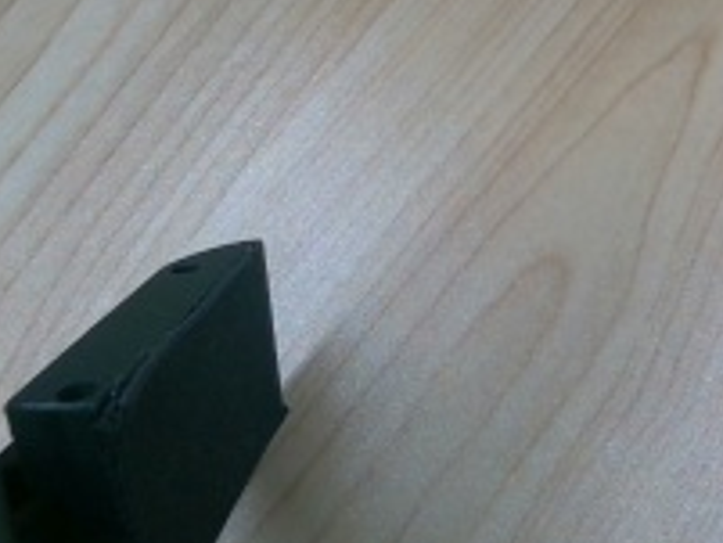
**Question:** Compute the depth of the spot at pixel (275, 221) in camera coordinates.
[a] 11.9cm [b] 3.0cm [c] 1.5cm [d] 6.0cm
**Answer:** a

**Question:** How far is the spot at pixel (505, 260) from where the picture was taken?
[a] 16.2cm [b] 5.0cm [c] 10.9cm [d] 7.4cm
**Answer:** c

**Question:** Find the depth of the spot at pixel (1, 289).
[a] 56.9cm [b] 26.3cm [c] 12.1cm
**Answer:** c

**Question:** Report the depth value at the spot at pixel (325, 34).
[a] 13.4cm [b] 9.4cm
**Answer:** a

